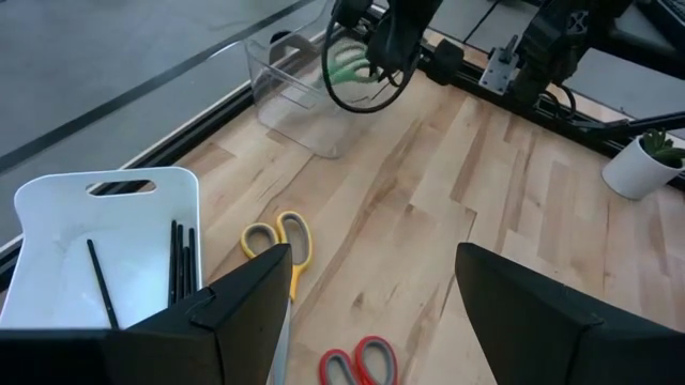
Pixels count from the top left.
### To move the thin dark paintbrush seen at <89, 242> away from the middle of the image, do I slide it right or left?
left

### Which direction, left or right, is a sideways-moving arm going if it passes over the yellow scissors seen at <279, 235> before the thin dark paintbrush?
left

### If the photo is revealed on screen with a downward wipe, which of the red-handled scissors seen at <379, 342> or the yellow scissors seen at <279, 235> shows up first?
the yellow scissors

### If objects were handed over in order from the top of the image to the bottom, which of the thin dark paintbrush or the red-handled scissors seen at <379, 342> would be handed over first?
the thin dark paintbrush

